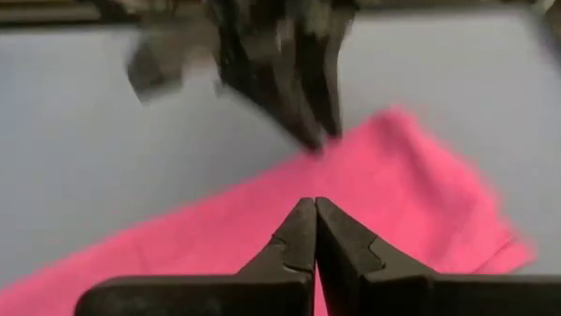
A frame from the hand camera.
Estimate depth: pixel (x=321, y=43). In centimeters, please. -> Around 20.0cm.
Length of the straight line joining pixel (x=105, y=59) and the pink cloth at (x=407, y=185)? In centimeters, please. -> Around 32.1cm.
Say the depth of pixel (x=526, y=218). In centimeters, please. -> Around 19.7cm.
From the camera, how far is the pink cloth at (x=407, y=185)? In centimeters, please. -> Around 21.9cm.
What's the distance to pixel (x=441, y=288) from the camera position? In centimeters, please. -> Around 3.5cm.
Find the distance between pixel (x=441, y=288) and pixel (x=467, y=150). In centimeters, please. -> Around 23.8cm.
